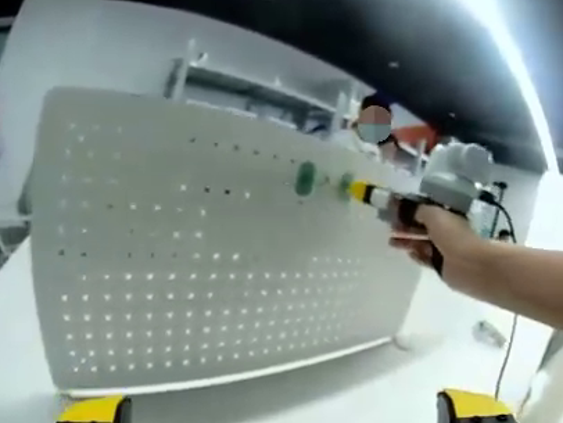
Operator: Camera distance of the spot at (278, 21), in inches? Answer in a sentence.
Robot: The spot at (278, 21) is at a depth of 100.3 in.
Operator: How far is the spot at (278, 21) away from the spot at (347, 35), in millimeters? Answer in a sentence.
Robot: The real-world distance between the spot at (278, 21) and the spot at (347, 35) is approximately 703 mm.
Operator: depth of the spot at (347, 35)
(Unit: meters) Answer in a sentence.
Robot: The range from the camera to the spot at (347, 35) is 2.600 m.
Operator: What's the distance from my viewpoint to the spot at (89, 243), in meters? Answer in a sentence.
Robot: The estimated depth of the spot at (89, 243) from the camera is 0.258 m.
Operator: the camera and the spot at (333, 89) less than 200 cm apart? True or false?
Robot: false
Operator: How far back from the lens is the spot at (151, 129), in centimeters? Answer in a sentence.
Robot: The spot at (151, 129) sits 27.3 cm from the camera.
